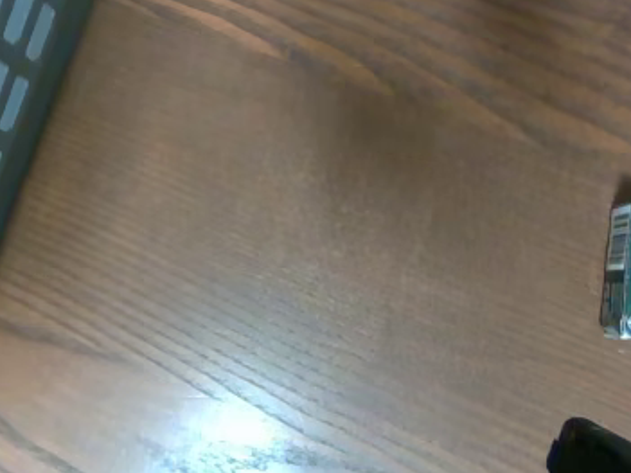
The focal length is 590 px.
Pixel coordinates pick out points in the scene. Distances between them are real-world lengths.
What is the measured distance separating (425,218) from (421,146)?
0.121 feet

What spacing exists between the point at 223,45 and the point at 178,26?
2.8 centimetres

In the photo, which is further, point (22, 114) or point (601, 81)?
point (601, 81)

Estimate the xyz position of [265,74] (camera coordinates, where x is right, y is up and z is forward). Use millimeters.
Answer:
(-27, 86, 312)

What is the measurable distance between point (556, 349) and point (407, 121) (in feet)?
0.444

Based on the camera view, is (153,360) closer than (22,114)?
No

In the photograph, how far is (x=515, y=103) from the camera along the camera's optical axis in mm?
305

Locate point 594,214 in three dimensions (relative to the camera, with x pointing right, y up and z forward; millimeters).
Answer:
(136, 10, 300)

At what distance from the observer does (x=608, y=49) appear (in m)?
0.305

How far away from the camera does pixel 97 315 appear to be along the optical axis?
1.004ft

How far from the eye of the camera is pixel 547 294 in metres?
0.298

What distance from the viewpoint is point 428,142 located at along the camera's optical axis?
0.306m

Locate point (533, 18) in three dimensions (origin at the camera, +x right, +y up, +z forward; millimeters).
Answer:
(109, 110, 308)

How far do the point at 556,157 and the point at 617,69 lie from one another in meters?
0.053

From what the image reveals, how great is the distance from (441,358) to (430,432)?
0.037 metres

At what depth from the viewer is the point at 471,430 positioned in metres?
0.294

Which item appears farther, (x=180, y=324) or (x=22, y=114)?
(x=180, y=324)

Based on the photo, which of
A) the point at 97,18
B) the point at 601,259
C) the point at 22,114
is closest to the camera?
the point at 22,114

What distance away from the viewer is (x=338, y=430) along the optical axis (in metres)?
0.297

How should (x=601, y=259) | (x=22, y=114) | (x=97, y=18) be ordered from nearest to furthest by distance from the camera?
(x=22, y=114), (x=601, y=259), (x=97, y=18)

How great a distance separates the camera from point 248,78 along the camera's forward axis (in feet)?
1.024

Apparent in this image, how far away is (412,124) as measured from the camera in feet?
1.006

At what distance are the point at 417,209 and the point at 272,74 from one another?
0.343ft
